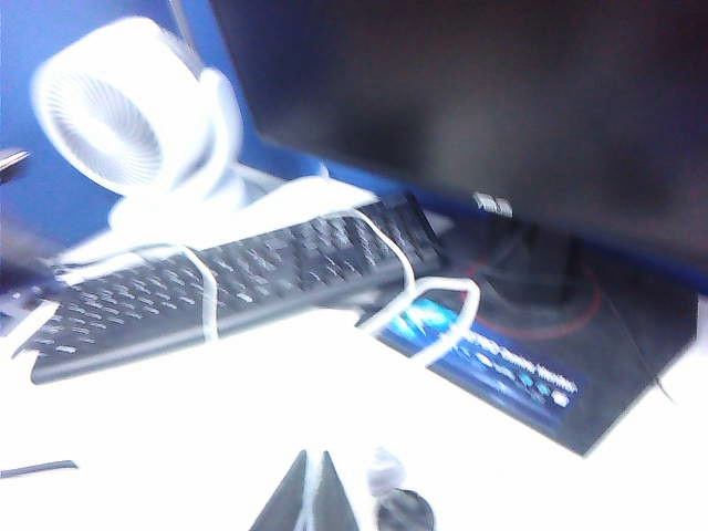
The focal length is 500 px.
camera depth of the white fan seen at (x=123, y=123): 66.5 cm.
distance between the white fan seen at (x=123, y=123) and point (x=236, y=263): 27.1 cm.
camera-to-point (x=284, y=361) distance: 48.1 cm.
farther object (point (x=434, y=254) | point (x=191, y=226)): Point (x=191, y=226).
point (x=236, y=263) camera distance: 56.6 cm.
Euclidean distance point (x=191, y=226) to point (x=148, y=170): 9.3 cm.
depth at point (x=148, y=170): 69.5 cm.
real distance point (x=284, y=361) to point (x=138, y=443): 14.2 cm.
